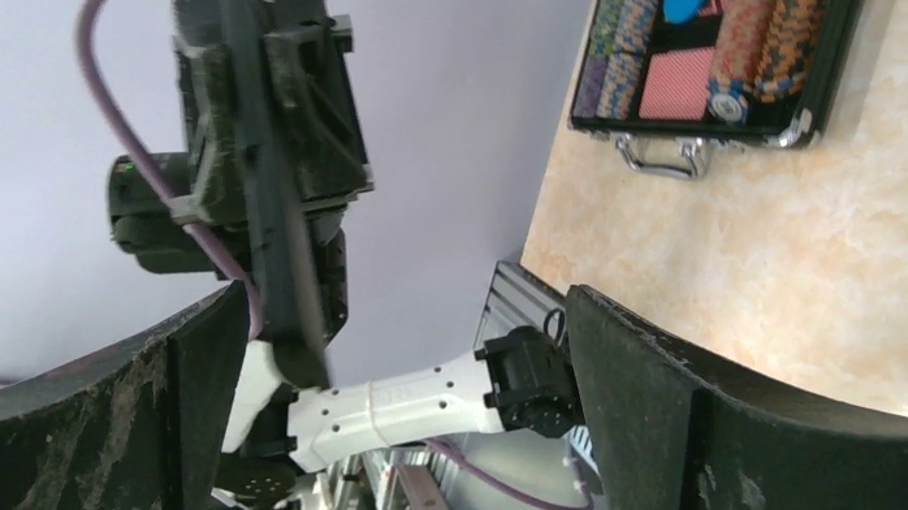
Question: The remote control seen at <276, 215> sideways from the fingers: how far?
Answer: Left: 3.0 cm.

